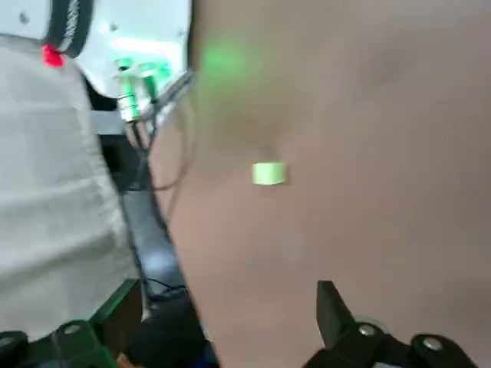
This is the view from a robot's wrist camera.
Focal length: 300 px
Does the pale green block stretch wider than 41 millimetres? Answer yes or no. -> no
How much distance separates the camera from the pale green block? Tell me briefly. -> 324 millimetres or so.
